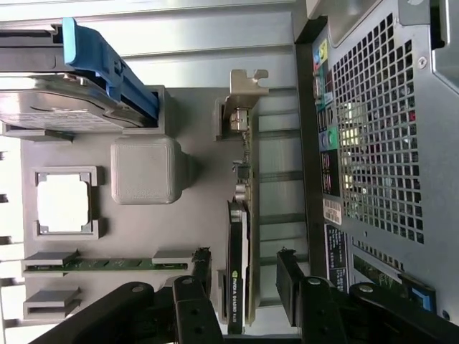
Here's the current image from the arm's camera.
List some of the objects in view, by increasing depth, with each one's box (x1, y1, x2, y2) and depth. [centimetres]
- hard drive: [0, 73, 152, 133]; 14.0 cm
- gray component tray: [22, 89, 243, 309]; 26.1 cm

